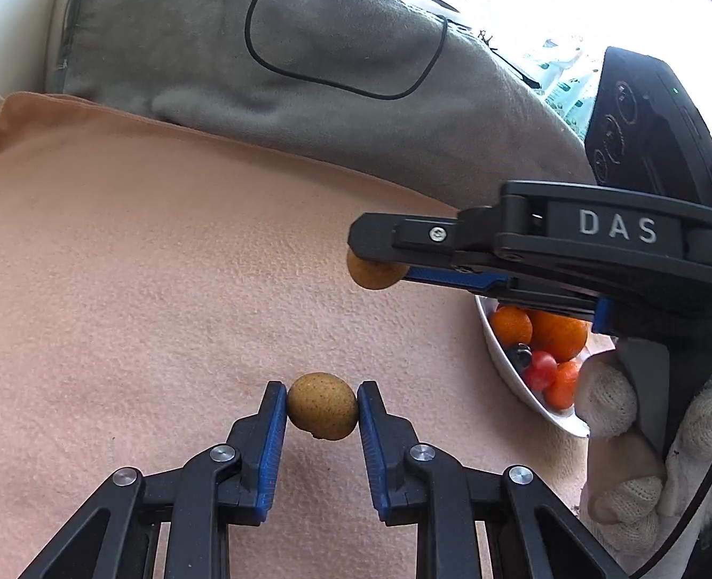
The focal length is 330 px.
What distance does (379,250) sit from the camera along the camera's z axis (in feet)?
0.404

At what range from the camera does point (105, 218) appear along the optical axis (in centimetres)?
15.4

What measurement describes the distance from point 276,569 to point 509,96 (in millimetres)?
387

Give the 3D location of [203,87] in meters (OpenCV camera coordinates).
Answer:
(-0.126, -0.178, 0.223)

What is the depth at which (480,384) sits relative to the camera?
0.686 ft

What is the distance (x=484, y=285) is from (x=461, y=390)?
0.087 m

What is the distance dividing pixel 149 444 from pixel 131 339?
50 mm

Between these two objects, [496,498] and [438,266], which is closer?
[496,498]

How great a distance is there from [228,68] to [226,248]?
0.538 ft

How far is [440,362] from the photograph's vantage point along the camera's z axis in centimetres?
20.6

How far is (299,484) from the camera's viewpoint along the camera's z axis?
0.116 metres

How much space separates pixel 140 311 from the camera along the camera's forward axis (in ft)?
0.435

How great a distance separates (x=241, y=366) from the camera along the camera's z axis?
0.469 ft

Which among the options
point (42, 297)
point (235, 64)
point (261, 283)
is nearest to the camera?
point (42, 297)

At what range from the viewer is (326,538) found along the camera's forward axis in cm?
10.4

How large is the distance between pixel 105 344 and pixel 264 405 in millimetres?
82

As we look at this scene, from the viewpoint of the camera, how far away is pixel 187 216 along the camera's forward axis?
18.8 cm

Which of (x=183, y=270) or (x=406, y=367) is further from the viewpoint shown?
(x=406, y=367)

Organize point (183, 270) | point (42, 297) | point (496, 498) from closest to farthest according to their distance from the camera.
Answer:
point (496, 498), point (42, 297), point (183, 270)

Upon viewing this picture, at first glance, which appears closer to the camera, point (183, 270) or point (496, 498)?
point (496, 498)

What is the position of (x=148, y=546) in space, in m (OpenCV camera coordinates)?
(-0.047, 0.060, 0.047)

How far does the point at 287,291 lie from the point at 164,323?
0.074 m

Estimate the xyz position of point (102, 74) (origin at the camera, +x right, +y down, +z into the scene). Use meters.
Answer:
(-0.217, -0.200, 0.178)
